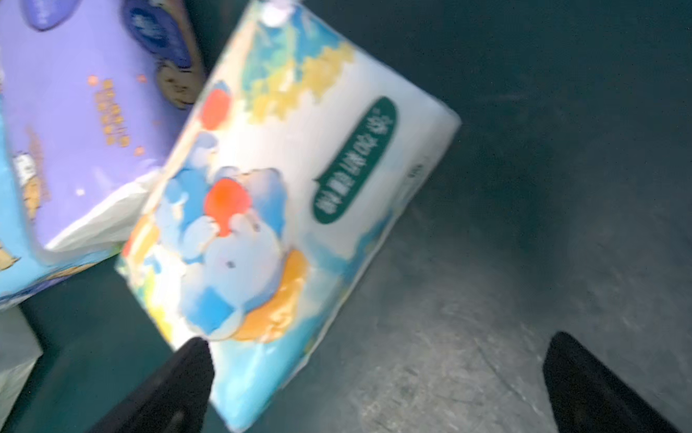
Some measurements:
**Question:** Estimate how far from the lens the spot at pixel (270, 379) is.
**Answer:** 15.0 centimeters.

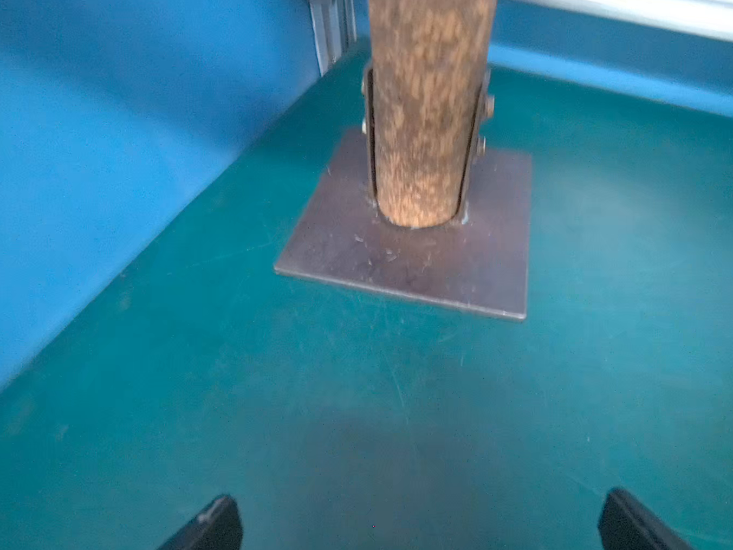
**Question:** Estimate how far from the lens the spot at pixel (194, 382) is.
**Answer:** 18.2 centimeters.

